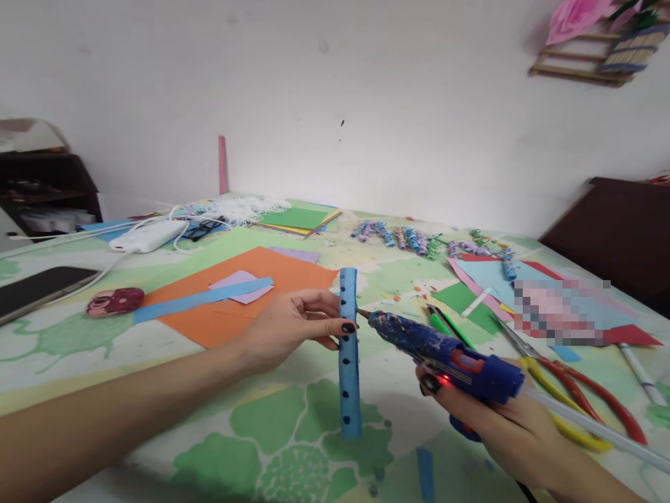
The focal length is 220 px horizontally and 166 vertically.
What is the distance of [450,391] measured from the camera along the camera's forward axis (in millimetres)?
140

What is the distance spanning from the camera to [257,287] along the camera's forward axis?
0.359 metres

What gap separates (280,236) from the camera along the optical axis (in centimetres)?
56.6

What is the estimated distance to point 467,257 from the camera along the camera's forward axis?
0.549 m

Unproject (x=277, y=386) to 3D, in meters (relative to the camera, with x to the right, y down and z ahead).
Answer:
(-0.061, 0.189, 0.228)

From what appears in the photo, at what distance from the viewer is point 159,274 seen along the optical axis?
371mm

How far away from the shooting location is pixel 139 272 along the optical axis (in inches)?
14.55

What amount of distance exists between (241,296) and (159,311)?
10.6cm

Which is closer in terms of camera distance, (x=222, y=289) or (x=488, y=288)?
(x=222, y=289)

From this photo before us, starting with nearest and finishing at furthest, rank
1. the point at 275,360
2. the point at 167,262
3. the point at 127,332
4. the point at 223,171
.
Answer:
1. the point at 275,360
2. the point at 127,332
3. the point at 167,262
4. the point at 223,171

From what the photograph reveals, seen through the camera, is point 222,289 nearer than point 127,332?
No

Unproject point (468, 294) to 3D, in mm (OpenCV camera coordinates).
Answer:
(257, 111, 421)

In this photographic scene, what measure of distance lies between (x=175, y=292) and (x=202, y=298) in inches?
1.88

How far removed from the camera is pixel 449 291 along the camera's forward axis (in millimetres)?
424

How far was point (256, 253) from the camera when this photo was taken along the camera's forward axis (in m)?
0.472

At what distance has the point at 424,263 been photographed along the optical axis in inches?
20.59

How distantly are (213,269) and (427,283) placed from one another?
0.411 meters

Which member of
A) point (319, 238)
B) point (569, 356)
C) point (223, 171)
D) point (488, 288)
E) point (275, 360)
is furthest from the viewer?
point (223, 171)

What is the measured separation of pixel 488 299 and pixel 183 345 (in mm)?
494

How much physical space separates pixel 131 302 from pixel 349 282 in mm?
302

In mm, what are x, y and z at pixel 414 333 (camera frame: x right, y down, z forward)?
(58, 78, 157)

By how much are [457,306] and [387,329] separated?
0.276 m

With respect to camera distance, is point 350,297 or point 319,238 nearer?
point 350,297
